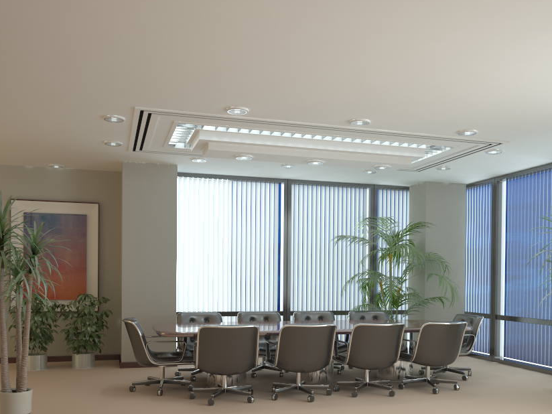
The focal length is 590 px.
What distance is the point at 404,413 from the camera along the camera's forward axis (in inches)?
224

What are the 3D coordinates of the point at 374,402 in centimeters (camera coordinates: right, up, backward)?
(107, -212, -618)

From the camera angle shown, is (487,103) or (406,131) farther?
(406,131)

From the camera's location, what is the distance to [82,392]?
6696mm

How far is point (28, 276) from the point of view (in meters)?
4.89

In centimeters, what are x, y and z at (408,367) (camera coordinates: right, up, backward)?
(175, -211, -758)

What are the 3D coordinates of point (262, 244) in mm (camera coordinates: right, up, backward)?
(-234, -638, -10118)

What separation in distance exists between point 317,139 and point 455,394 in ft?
11.4

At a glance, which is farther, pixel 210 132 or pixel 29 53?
pixel 210 132

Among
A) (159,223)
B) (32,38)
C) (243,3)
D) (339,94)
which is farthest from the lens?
(159,223)

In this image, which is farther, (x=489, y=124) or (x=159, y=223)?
(x=159, y=223)

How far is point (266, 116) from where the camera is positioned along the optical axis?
20.9 feet

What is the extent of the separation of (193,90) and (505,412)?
4383 millimetres

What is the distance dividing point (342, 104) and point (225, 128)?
66.1 inches

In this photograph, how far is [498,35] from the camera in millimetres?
4220

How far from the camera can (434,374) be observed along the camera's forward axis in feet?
25.2

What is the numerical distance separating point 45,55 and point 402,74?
111 inches

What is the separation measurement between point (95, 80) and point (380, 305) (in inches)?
273

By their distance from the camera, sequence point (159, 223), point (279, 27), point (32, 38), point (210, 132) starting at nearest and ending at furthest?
point (279, 27), point (32, 38), point (210, 132), point (159, 223)

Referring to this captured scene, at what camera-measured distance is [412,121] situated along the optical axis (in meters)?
6.45

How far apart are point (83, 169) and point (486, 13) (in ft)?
23.8

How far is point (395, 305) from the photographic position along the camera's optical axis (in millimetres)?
9377

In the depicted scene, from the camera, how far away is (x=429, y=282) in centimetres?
1006
